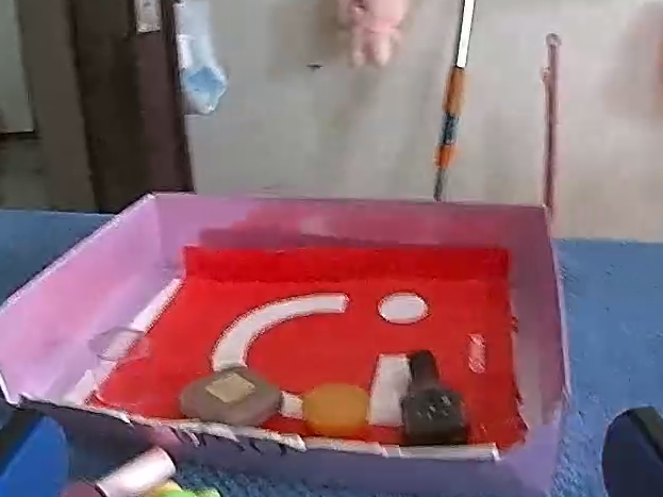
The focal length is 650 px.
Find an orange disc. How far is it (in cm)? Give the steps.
Position in the image: (337, 410)
Edges: (301, 410), (367, 410)
Size in the image = 367 − 301 = 66 px
Real size ≈ 3.5 cm
Distance = focal length × real size / size in the image = 650 × 3.5 / 66 = 34.5 cm
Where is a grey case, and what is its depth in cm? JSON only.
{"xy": [228, 396], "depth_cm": 34.9}
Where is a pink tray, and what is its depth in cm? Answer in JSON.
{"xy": [529, 474], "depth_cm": 27.5}
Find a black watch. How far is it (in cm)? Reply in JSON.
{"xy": [430, 407], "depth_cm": 32.9}
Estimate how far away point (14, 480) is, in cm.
8.6
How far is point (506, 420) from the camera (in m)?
0.339
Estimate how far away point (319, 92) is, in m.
1.507
